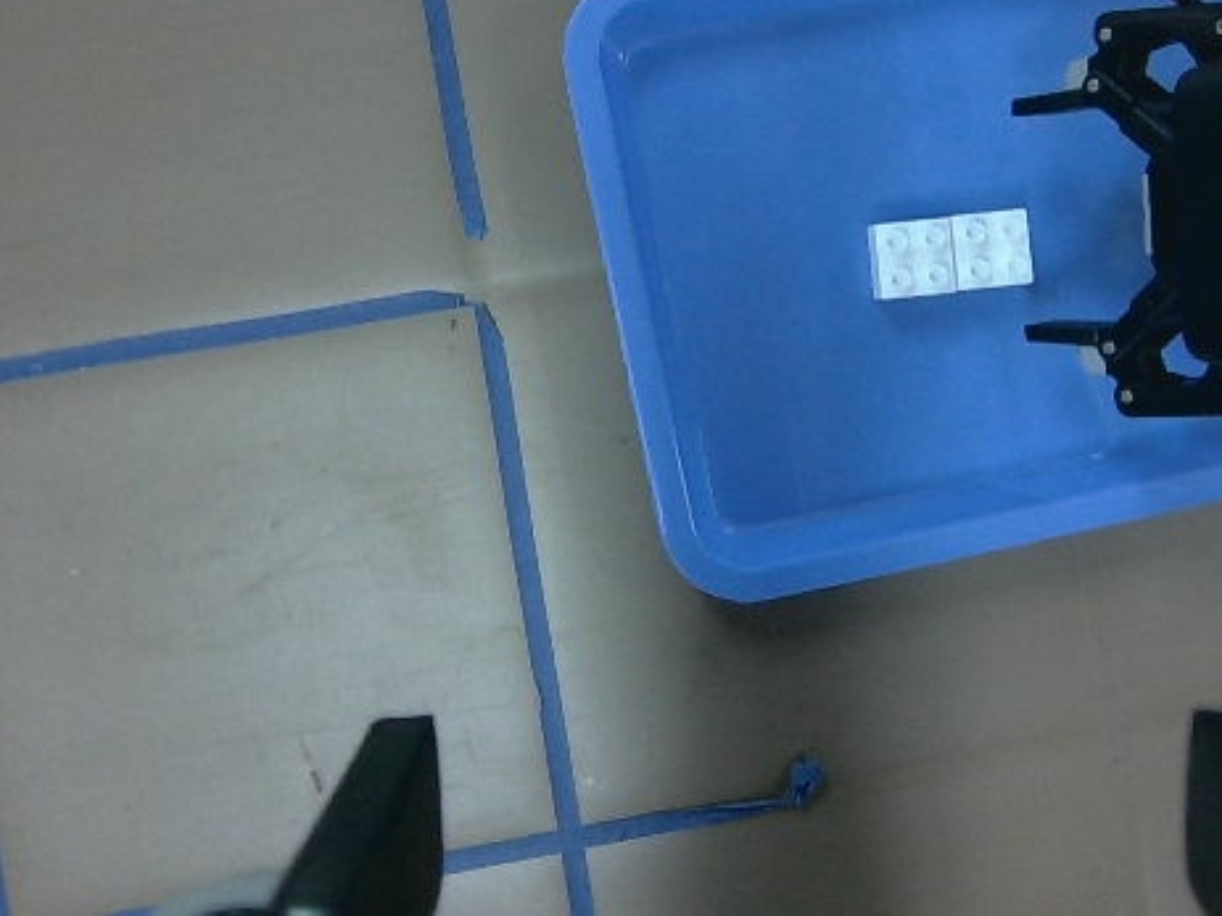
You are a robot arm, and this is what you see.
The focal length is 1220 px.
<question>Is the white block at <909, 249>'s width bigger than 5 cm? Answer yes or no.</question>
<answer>No</answer>
